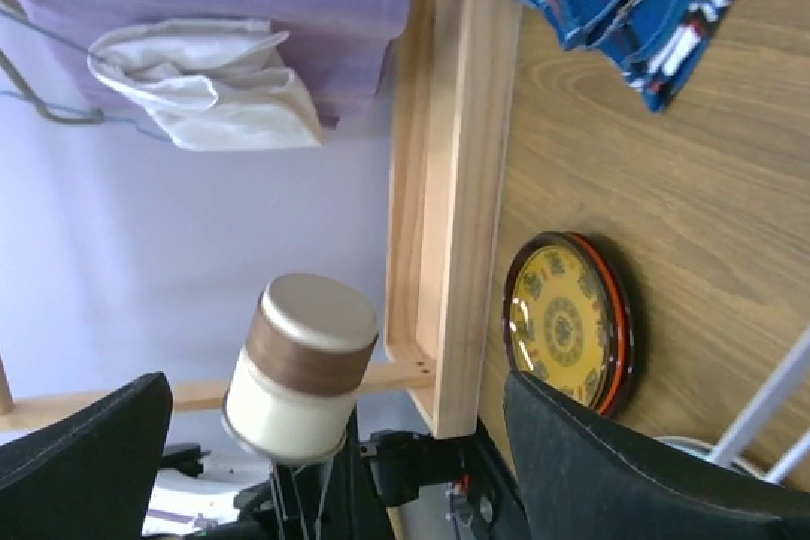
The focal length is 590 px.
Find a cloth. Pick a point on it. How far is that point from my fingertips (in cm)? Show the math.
Where the fingertips would meet: at (335, 382), depth ≈ 14.9 cm
Cloth: at (211, 81), depth ≈ 47.6 cm
Ahead = object depth − fingertip depth = 47.6 − 14.9 = 32.7 cm
Right of the fingertips ≈ -11.5 cm
Down from the fingertips ≈ -20.2 cm
Total distance = √(ahead² + right² + down²) = √(32.7² + (-11.5)² + (-20.2)²) = 40.1 cm
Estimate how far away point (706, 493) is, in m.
0.07
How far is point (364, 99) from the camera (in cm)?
65.0
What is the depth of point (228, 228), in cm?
84.2
